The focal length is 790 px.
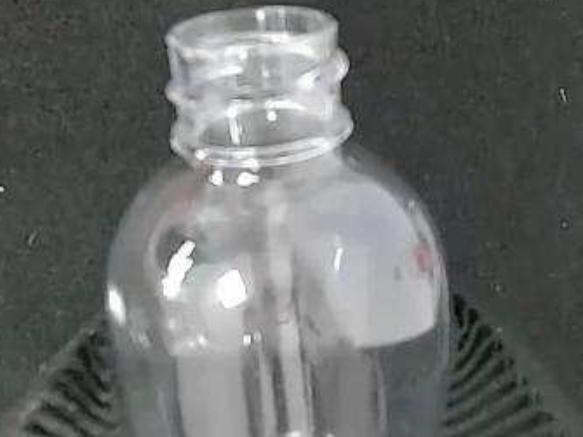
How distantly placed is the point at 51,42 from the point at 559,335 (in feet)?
0.46

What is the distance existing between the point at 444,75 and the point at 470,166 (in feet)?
0.08

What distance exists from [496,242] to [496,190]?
0.043 ft

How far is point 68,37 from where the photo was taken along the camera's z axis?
0.17m

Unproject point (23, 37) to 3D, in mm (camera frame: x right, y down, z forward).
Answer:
(-57, -38, 171)

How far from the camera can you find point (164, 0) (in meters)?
0.18

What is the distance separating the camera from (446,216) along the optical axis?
19.2cm

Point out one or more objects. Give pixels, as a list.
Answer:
- clear bottle [267,302]

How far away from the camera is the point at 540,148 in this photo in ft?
0.65

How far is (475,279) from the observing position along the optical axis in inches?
7.63

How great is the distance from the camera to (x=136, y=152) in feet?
0.58

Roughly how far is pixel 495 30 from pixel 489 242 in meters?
0.05

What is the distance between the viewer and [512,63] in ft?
0.64

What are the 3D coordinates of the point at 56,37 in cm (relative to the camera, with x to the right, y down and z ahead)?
(-5.0, -3.9, 17.2)

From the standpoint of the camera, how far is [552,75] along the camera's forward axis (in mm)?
197
